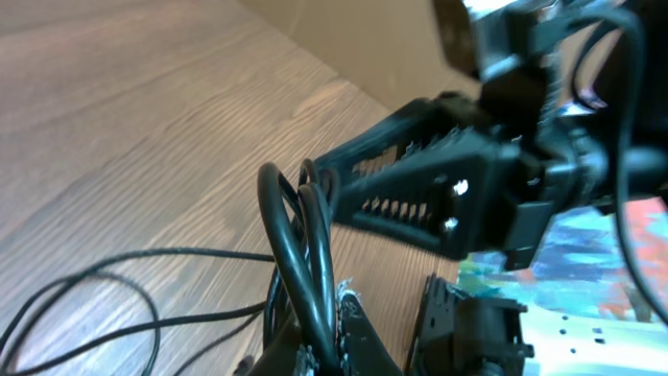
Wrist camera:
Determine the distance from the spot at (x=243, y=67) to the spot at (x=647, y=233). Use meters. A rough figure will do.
~1.01 meters
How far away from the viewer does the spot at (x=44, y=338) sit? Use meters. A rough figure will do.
~0.31 meters
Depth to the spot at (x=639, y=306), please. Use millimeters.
~895 millimeters
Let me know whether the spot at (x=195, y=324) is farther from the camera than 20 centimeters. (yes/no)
yes
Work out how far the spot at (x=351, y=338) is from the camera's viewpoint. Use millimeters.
~66 millimeters
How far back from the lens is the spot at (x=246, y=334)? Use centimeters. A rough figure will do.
~40 centimeters
